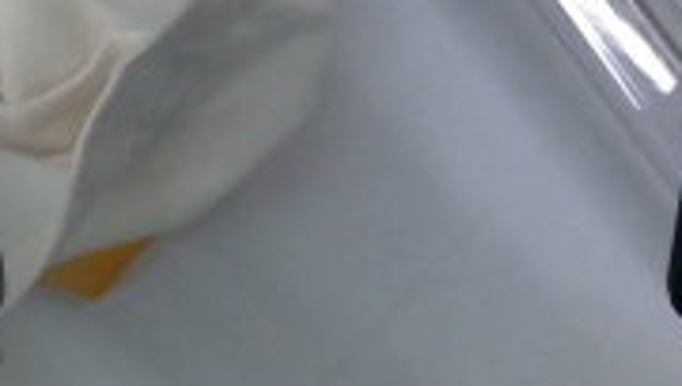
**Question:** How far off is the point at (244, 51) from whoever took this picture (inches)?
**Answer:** 6.1 inches

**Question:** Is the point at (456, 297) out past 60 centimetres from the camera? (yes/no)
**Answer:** No

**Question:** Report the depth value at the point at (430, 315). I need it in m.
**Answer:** 0.253 metres

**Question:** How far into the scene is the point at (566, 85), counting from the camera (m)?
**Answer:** 0.237 metres

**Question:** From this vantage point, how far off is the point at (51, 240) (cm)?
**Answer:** 13.6 centimetres

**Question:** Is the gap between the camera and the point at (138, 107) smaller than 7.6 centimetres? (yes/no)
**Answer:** No

